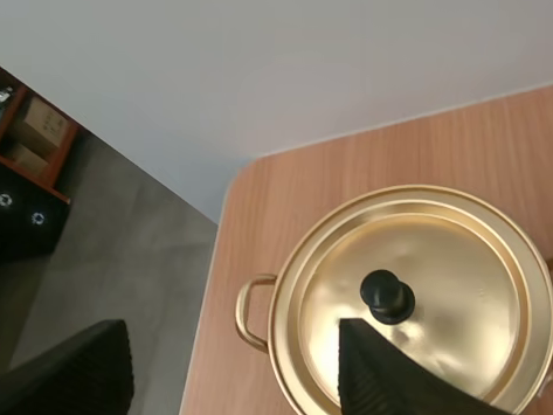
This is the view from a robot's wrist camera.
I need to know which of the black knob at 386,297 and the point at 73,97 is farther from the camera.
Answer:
The point at 73,97
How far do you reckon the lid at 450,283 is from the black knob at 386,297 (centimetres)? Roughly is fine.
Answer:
~4 centimetres
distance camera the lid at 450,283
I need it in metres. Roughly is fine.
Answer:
~0.25 metres
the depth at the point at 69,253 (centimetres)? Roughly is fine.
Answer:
~198 centimetres
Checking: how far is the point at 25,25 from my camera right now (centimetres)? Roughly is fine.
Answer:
~39 centimetres
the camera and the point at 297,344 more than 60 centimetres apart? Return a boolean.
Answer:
False
